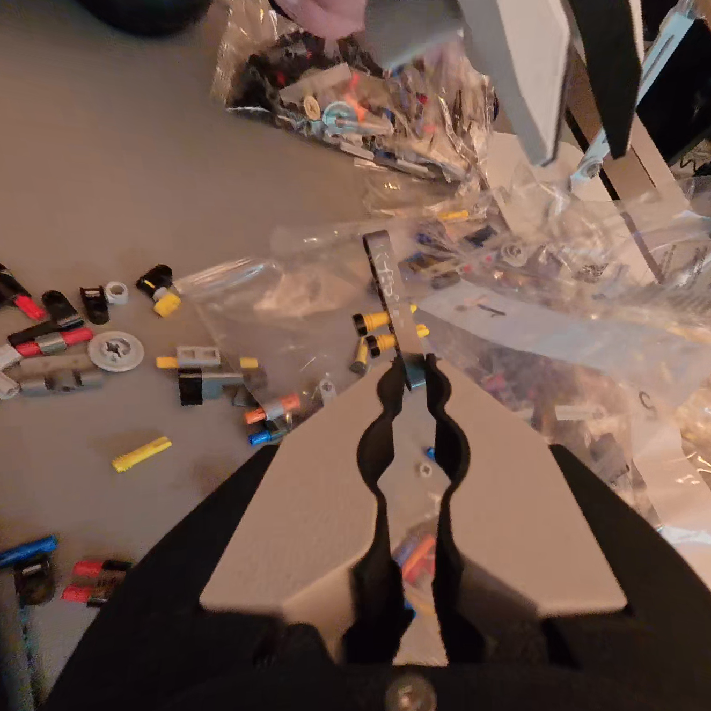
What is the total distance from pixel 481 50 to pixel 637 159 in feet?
1.673

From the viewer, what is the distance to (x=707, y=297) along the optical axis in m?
0.195

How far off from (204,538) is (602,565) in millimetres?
66

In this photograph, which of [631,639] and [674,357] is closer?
[631,639]

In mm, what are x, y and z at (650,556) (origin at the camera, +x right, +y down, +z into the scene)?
(48, 33, 61)

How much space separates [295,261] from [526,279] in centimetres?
13.0

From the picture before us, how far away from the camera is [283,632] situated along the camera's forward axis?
5.9 cm

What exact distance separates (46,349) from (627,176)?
0.542 metres

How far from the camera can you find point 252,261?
0.793ft

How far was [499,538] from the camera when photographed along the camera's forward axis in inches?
2.67

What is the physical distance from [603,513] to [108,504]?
0.172m

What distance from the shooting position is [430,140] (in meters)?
0.311

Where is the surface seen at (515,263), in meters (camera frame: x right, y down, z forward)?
(0.096, -0.054, 0.253)

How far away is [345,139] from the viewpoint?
0.300m

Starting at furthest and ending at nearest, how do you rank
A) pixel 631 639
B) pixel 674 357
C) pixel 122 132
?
pixel 122 132
pixel 674 357
pixel 631 639

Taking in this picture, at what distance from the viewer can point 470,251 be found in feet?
0.871

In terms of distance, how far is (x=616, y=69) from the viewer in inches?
5.36

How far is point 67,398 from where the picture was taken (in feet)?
0.604

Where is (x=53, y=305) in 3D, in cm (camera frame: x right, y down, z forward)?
(-11.6, -1.7, 19.1)

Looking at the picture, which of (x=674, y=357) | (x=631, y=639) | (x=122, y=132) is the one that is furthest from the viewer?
(x=122, y=132)

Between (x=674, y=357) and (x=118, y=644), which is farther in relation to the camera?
(x=674, y=357)
